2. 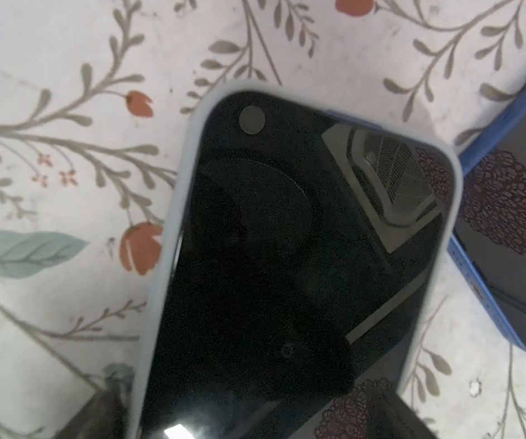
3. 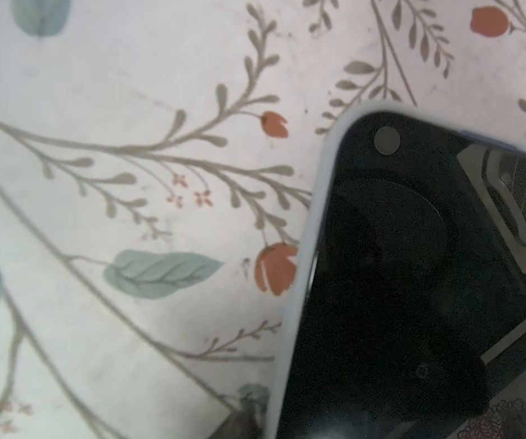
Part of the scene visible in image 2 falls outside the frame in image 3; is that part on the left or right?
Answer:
right
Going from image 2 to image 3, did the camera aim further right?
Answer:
no
